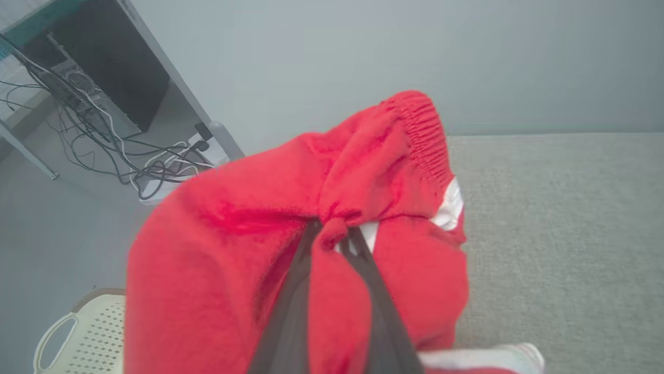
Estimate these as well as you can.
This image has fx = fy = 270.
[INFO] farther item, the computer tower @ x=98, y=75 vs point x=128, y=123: point x=128, y=123
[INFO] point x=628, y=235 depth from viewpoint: 16.4 cm
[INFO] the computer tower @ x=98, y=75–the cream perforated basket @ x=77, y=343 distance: 91.9 cm
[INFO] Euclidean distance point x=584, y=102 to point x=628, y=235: 41.0 cm
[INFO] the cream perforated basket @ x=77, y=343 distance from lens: 53.6 cm
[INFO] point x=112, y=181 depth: 109.2 cm
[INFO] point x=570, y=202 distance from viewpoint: 19.1 cm
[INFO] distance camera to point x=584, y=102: 44.5 cm
